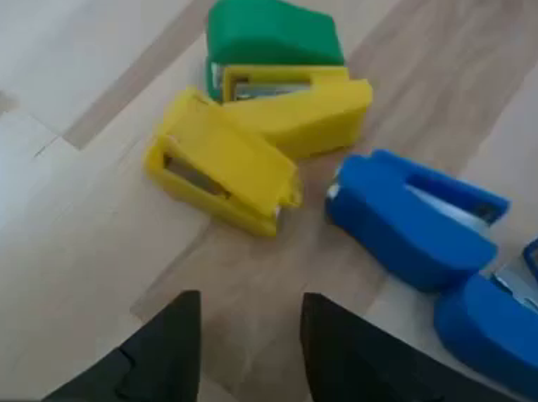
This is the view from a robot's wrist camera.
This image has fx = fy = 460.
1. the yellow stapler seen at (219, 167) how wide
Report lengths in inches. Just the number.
1.0
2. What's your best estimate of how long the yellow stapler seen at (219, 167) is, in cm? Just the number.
3.5
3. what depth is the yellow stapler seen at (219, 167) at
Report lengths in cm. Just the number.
10.9
